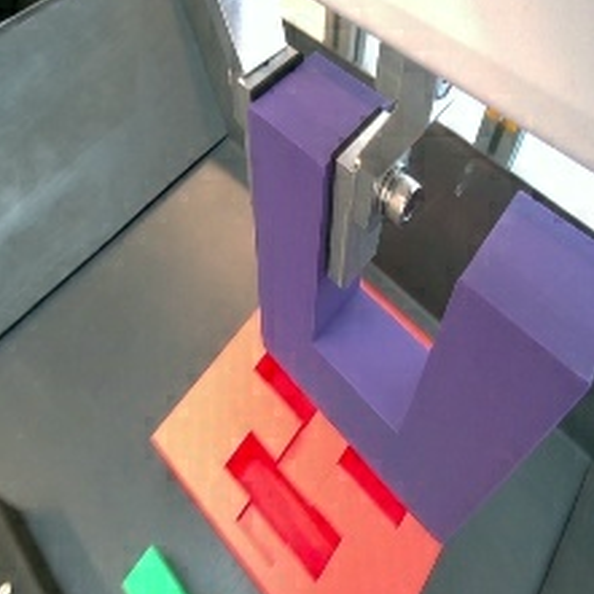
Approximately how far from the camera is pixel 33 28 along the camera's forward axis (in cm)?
48.3

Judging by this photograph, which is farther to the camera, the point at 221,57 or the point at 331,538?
the point at 221,57

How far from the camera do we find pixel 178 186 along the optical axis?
1.871 feet

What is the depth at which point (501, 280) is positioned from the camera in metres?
0.094

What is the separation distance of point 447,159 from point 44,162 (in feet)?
1.480

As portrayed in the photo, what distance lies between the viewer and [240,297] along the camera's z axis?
495 mm

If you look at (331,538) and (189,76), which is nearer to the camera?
(331,538)

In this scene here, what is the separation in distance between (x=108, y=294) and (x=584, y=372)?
499mm

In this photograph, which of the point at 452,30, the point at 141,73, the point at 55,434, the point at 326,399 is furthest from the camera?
the point at 141,73

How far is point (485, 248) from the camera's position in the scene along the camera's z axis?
98mm

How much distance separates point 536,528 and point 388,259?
25.2 centimetres

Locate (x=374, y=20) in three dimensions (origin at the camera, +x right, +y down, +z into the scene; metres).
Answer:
(0.014, -0.036, 0.074)

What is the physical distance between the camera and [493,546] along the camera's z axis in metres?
0.383

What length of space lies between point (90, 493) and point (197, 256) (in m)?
0.231

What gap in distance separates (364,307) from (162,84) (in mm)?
495

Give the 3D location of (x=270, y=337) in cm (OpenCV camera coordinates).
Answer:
(-1.2, 1.3, 18.1)

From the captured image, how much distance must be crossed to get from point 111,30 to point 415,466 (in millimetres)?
559

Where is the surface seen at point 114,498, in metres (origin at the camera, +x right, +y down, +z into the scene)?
(-0.176, 0.146, 0.395)

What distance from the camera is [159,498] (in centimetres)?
39.6

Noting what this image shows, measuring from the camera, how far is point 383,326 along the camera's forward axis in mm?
164

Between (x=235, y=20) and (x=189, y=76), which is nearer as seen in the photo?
(x=235, y=20)

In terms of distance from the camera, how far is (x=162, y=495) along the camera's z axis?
0.397m

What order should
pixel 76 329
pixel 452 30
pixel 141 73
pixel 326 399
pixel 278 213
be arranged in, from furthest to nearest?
pixel 141 73, pixel 76 329, pixel 326 399, pixel 278 213, pixel 452 30
